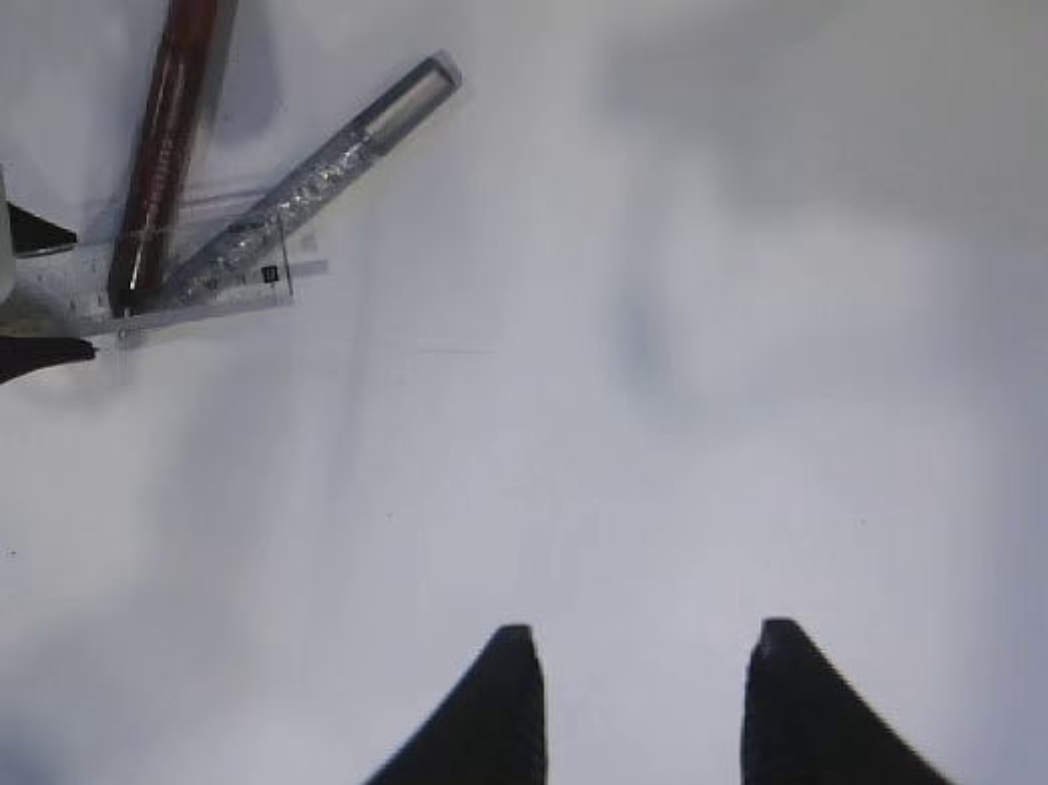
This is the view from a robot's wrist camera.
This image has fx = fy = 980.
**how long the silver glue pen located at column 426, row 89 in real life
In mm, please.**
roughly 129 mm

